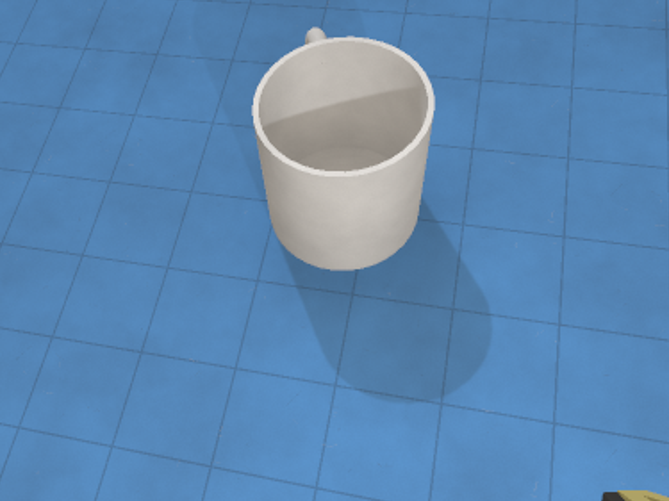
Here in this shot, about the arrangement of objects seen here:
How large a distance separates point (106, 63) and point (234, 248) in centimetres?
18.4

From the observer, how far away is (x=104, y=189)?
1.480 feet

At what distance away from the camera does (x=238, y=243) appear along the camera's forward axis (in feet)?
1.406

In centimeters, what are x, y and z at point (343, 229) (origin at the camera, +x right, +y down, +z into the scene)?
(0.4, -1.1, 38.0)

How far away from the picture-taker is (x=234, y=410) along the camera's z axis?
37.6 cm

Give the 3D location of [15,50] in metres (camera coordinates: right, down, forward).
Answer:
(-0.232, -0.146, 0.516)

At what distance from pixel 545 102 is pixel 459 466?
0.781 feet

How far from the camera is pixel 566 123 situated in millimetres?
466

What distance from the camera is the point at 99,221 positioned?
43.9 cm

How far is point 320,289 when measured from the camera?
0.412 metres

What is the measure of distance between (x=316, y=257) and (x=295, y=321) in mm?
38

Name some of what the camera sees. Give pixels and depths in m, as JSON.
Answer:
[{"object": "mug", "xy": [343, 129], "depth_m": 0.443}]

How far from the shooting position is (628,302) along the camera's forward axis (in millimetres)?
405

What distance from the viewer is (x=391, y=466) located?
360mm

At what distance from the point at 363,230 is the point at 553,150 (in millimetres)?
145
